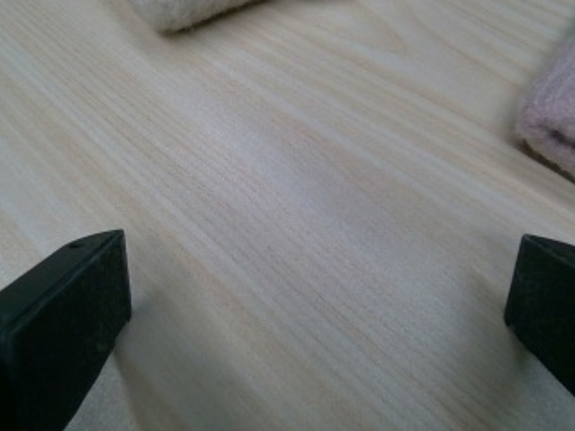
1. am i right that pixel [108, 92] is further from camera than pixel [457, 254]
(yes/no)
yes
2. So is pixel [511, 378] further from the camera than 20 cm, would you say? (yes/no)
no
3. Depth comparison between pixel [207, 372] and pixel [133, 35]: which is farther? Use a full sentence.
Of pixel [207, 372] and pixel [133, 35], the camera is farther from pixel [133, 35].
4. which one is more distant pixel [550, 88] or pixel [552, 331]
Use a full sentence.
Comparing pixel [552, 331] and pixel [550, 88], the more distant object is pixel [550, 88].
